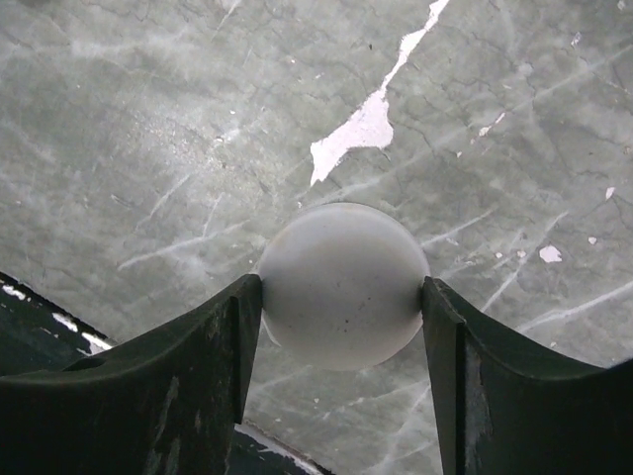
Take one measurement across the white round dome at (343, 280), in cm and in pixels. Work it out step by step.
True size ≈ 6.2 cm
Endpoints: (343, 203), (343, 369)
Apparent size = 369 - 203 = 166 px
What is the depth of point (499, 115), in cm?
14.0
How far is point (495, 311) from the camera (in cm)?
16.3
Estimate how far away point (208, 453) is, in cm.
9.4
